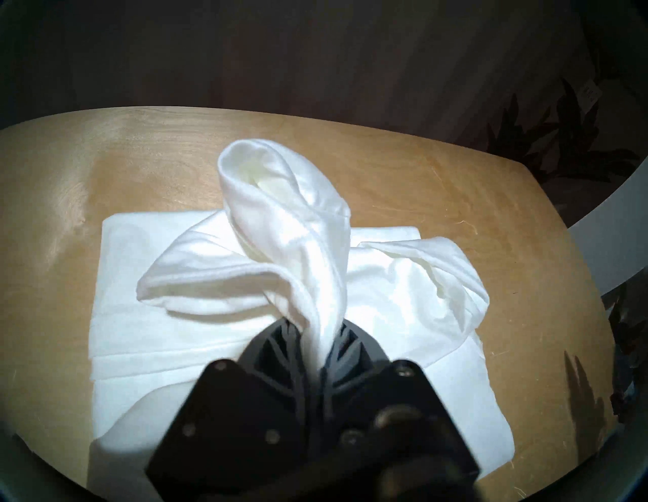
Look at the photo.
From the camera, how far is the spot at [491, 74], in metres? 0.768
Which one is more in the foreground, the bunched sleeve @ [280, 216] or the spot at [494, 38]? bunched sleeve @ [280, 216]
What's the range from the camera to the spot at [275, 430], in metres? 0.054
is the spot at [355, 257] closer than 0.11 meters to the camera no
